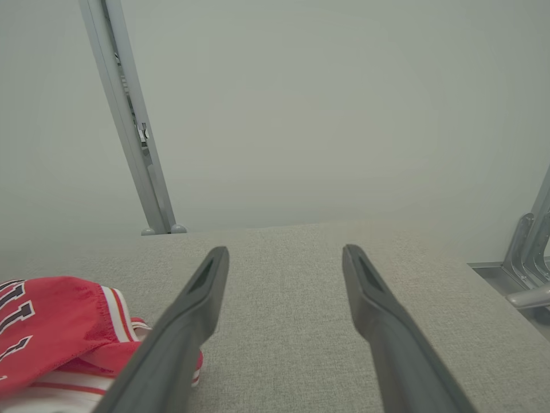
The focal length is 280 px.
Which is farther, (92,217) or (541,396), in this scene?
(92,217)

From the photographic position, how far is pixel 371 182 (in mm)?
675

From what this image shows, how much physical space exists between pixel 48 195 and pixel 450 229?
39.56 inches

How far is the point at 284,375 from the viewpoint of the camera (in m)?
0.219

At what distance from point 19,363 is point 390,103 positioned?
66.3 cm

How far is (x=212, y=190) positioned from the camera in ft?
2.307

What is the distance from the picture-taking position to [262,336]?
253mm

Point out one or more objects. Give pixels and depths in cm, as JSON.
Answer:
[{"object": "jersey", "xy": [30, 327], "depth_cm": 20.2}]

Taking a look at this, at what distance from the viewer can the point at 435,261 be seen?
1.150 feet

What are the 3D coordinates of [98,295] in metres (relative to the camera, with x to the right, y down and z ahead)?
(-0.130, 0.066, 0.210)

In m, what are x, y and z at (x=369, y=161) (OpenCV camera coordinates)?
(0.216, -0.103, 0.653)

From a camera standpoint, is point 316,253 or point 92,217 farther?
point 92,217

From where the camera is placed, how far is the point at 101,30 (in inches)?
21.48

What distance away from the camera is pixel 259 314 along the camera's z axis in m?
0.277

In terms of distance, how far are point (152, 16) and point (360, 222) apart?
545mm

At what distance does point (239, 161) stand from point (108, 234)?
0.402 m

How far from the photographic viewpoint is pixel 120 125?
2.054 feet
